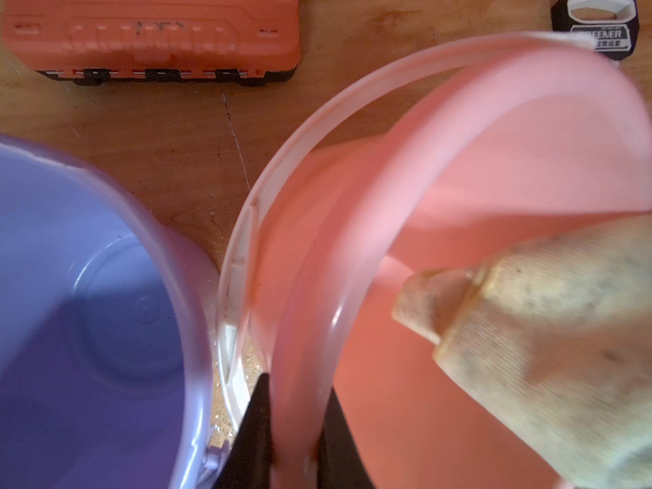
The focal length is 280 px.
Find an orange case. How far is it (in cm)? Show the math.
Position in the image: (87, 31)
Endpoints: (1, 32), (298, 32)
Span in pixels = 298 - 1 = 297 px
Actual span: about 25.5 cm
Depth = focal length * actual span / span in pixels = 280 * 25.5 / 297 = 24.0 cm
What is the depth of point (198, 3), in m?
0.255
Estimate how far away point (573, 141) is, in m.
0.094
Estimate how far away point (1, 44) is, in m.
0.297
